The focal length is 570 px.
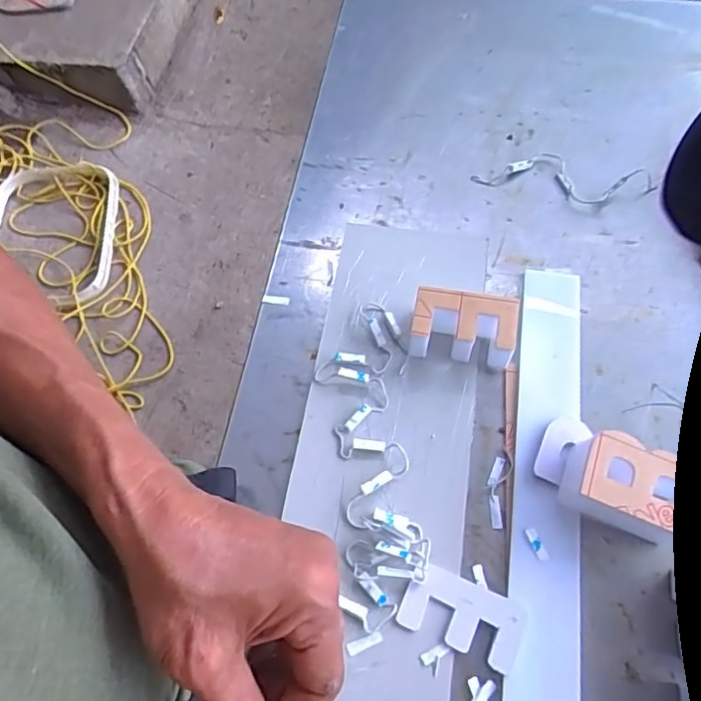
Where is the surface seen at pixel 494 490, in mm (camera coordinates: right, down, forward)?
(112, 109, 443)

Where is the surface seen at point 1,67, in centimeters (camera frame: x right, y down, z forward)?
(-99.5, -80.8, 161.8)

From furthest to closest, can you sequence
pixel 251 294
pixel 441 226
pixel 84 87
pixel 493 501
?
pixel 84 87 > pixel 251 294 > pixel 441 226 > pixel 493 501

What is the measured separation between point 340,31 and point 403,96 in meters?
0.135

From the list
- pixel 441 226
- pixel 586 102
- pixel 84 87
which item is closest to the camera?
pixel 441 226

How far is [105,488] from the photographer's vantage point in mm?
242

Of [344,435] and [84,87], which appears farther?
[84,87]

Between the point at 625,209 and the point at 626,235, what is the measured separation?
3.3 centimetres

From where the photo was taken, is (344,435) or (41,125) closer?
(344,435)

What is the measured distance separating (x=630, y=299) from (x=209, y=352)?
1.041 meters

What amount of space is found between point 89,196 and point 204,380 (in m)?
0.638

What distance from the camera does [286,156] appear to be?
61.22 inches

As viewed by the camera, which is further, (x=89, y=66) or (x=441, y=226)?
(x=89, y=66)

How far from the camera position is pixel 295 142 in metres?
1.600

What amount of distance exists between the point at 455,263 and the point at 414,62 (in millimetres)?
286

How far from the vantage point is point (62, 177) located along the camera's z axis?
1565 millimetres

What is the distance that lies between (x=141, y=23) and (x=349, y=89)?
133.4 cm

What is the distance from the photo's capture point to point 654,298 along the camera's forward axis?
51.2cm

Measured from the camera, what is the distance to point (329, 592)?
23.9cm

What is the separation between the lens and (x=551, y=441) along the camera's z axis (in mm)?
448

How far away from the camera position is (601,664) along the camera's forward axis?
0.389 m

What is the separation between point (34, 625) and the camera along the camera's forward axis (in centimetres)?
21.8

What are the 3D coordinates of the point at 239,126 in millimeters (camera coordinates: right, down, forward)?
(-326, -656, 1664)
